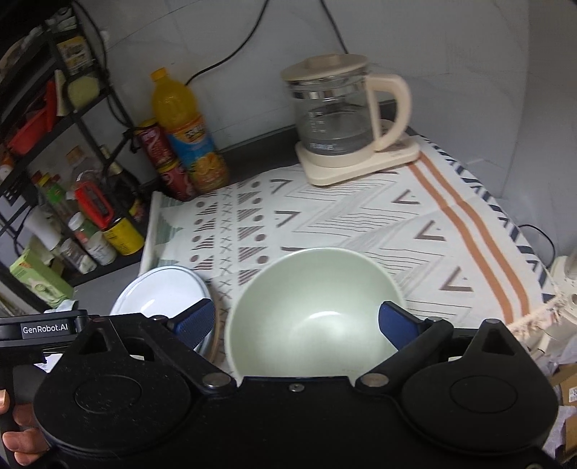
- Measure how far point 231,27 and point 98,371 are from each other. (in meters) Digits only.
= 0.550
- distance from camera to point 98,371? (in meters) Digits only.
= 0.048
- depth of point 231,27
(in meters) Digits only.
= 0.379
